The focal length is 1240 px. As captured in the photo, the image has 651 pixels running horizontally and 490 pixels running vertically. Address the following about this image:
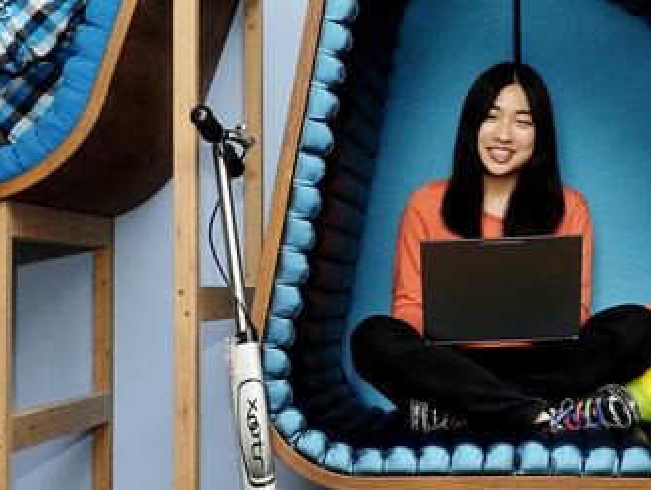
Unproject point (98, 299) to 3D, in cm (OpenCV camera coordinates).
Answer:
(-44, 11, 246)

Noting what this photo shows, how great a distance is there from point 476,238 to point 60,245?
862 millimetres

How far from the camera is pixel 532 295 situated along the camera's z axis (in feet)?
6.71

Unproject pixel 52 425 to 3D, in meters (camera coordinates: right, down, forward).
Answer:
(-0.47, 0.31, 2.18)

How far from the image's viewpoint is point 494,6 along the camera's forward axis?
96.2 inches

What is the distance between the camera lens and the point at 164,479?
247 cm

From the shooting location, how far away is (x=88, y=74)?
195 centimetres

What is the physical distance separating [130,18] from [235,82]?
55 centimetres

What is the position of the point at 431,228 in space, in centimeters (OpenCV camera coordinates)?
(20, -3, 232)

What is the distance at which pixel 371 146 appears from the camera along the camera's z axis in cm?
235

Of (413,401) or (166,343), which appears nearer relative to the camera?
(413,401)

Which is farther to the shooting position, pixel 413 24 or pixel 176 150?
pixel 413 24

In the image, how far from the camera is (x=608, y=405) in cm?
200

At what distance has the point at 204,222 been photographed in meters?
2.44

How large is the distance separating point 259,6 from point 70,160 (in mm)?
629

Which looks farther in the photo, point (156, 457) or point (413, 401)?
point (156, 457)

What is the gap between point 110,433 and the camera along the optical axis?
8.13ft

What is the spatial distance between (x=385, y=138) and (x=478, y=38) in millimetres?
272

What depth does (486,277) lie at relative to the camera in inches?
81.1

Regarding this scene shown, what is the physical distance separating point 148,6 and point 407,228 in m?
0.65
